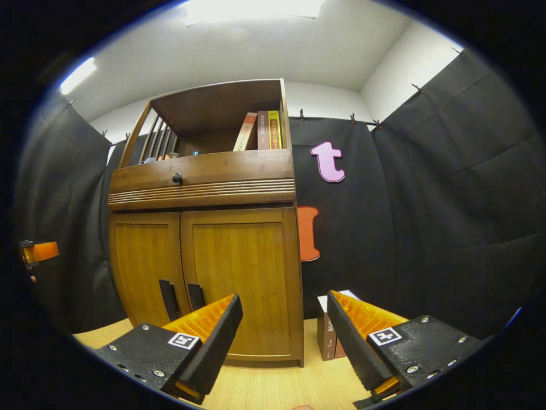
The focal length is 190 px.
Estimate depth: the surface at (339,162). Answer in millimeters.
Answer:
1120
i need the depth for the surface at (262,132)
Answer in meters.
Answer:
0.707
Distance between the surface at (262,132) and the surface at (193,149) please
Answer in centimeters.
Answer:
48.5
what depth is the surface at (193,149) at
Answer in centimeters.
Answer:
95.0
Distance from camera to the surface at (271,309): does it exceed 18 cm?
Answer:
yes
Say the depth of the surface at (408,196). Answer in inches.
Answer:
33.2
